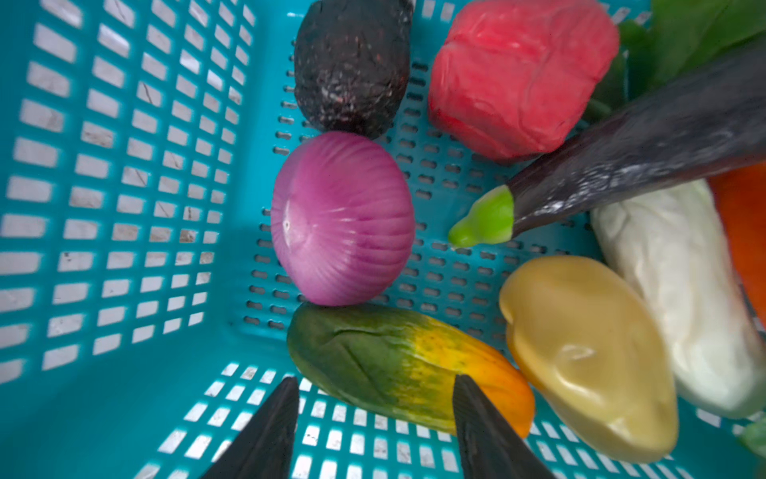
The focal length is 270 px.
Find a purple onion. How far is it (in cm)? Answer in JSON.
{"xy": [344, 220], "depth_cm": 10.9}
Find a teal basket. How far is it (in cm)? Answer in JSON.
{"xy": [104, 166], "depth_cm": 9.8}
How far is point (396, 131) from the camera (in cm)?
16.5
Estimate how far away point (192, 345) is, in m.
0.149
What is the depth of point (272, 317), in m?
0.165
